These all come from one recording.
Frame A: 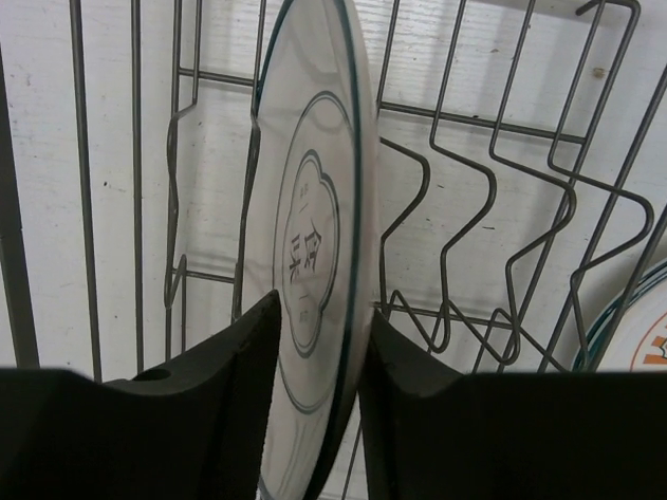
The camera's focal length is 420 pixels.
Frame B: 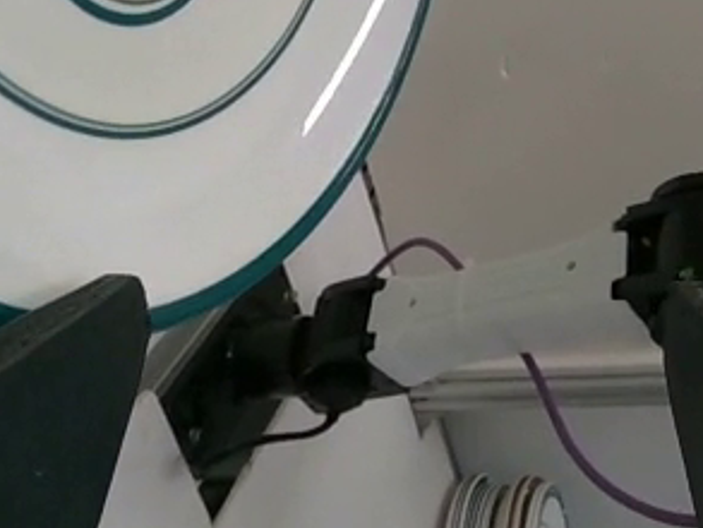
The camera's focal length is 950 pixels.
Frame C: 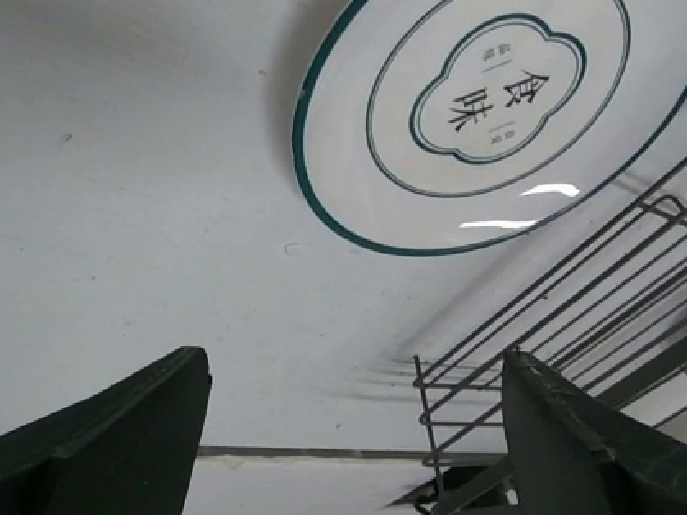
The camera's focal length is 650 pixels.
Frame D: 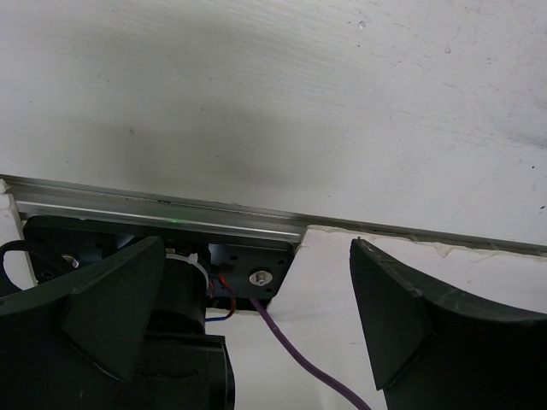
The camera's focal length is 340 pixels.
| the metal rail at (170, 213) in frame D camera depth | 9.6 inches |
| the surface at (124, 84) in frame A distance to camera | 9.0 inches |
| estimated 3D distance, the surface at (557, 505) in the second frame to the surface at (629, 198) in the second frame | 16.5 inches |
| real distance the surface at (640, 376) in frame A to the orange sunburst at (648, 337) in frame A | 11.0 inches |
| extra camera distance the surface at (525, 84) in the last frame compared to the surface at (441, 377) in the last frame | 5.3 inches |
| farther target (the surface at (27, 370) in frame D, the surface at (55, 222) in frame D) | the surface at (55, 222) in frame D |
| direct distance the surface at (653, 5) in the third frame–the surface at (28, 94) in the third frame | 9.5 inches |
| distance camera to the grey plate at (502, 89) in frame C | 10.8 inches |
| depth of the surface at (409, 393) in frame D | 3.4 inches |
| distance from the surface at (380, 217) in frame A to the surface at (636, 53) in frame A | 6.1 inches |
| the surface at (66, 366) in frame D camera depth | 3.1 inches |
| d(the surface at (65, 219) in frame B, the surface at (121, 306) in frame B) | 0.7 inches |
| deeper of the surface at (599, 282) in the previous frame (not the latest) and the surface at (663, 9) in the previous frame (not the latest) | the surface at (599, 282) in the previous frame (not the latest) |
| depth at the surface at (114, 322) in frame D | 4.1 inches |
